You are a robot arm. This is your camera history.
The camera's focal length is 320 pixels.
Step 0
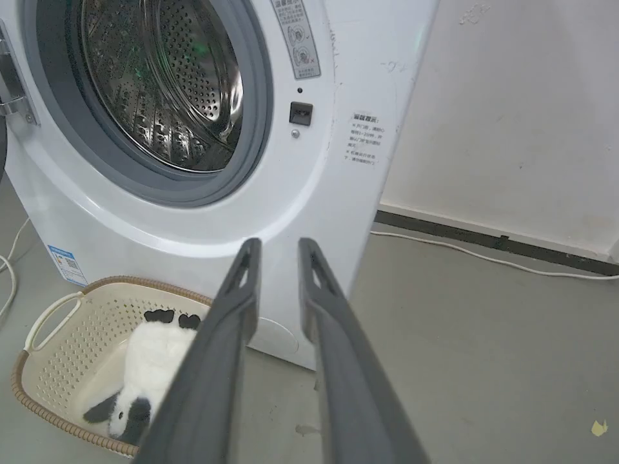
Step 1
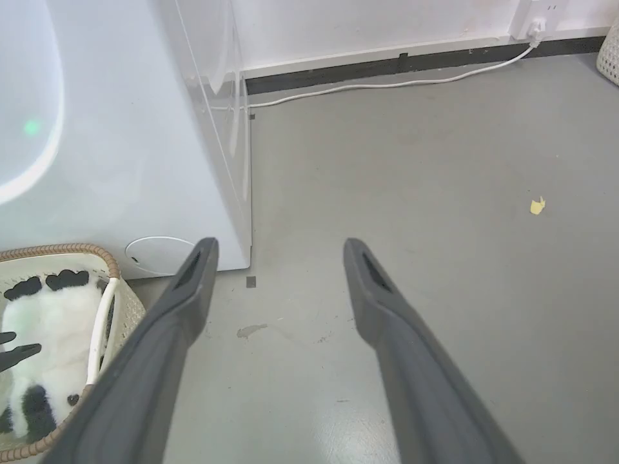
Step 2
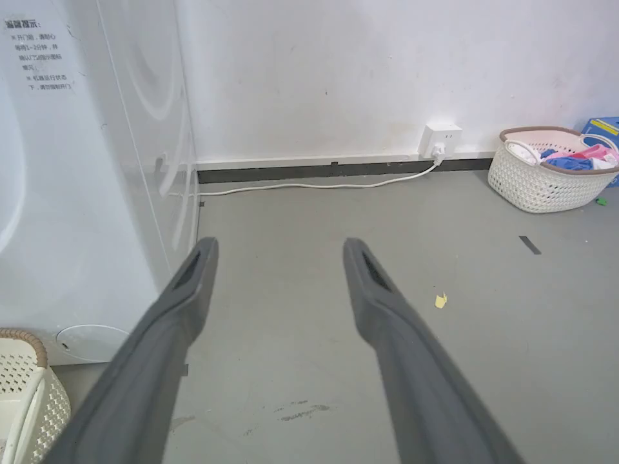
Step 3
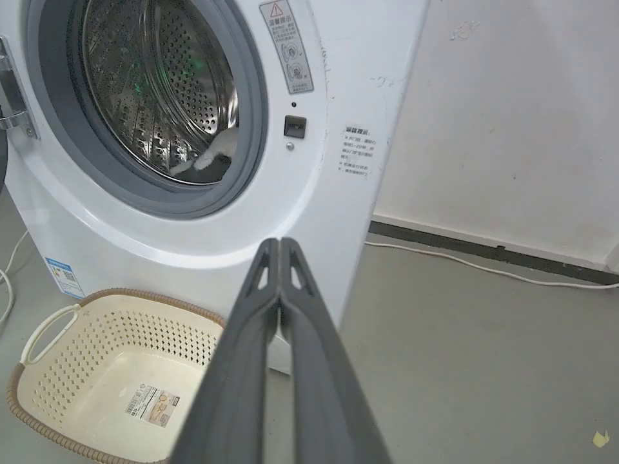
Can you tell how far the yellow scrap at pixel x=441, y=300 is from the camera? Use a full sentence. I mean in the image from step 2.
Along the camera's viewing axis, the yellow scrap at pixel x=441, y=300 is 67.7cm out.

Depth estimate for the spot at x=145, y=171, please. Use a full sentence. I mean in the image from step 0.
The z-distance from the camera to the spot at x=145, y=171 is 47.3cm.

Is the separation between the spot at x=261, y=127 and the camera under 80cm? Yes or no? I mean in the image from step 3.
Yes.

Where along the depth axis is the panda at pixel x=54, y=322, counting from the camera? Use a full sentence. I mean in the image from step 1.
The range from the camera to the panda at pixel x=54, y=322 is 35.0cm.

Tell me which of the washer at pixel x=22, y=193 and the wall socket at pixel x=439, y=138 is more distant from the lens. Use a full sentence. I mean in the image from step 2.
Given the washer at pixel x=22, y=193 and the wall socket at pixel x=439, y=138, the farther one from the lens is the wall socket.

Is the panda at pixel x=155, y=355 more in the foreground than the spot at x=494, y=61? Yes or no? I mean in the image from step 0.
Yes.

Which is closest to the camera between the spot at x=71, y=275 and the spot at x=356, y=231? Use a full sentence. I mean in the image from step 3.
Out of the spot at x=71, y=275 and the spot at x=356, y=231, closest to the camera is the spot at x=356, y=231.

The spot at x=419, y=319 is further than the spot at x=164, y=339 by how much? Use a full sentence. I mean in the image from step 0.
Behind the spot at x=164, y=339, at a greater camera distance, sits the spot at x=419, y=319, by 26.3cm.

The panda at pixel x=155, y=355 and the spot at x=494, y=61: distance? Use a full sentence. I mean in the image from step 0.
The distance from the panda at pixel x=155, y=355 to the spot at x=494, y=61 is 87.6cm.

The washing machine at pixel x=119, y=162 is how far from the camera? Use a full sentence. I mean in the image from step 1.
The distance between the camera and the washing machine at pixel x=119, y=162 comes out to 28.8cm.

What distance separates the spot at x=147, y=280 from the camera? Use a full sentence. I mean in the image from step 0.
The distance between the lens and the spot at x=147, y=280 is 54.7cm.

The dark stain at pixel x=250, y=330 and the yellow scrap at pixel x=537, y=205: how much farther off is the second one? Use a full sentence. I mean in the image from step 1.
With the dark stain at pixel x=250, y=330 set to zero depth, the yellow scrap at pixel x=537, y=205 sits at 11.5cm.

